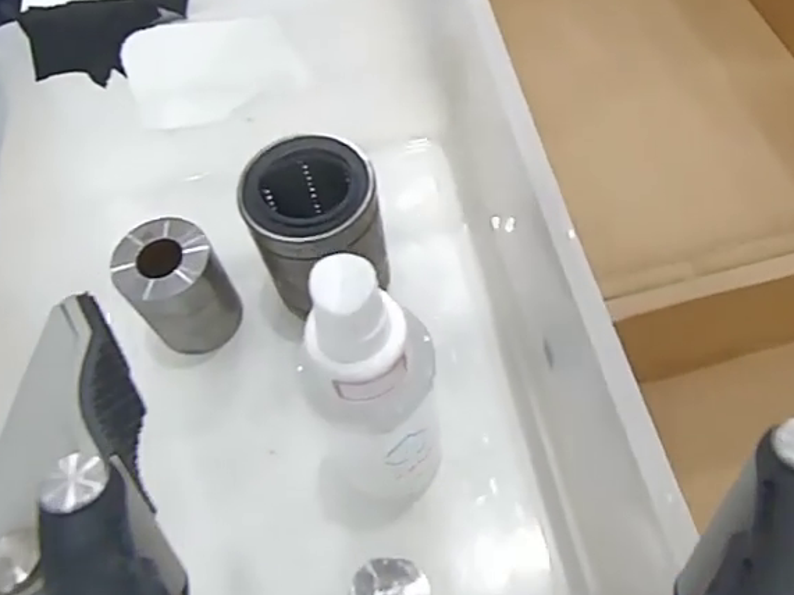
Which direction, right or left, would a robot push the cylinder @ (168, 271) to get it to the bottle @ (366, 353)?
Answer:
Right
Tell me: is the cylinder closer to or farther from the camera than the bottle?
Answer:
Farther
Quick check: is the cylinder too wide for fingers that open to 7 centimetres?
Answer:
No
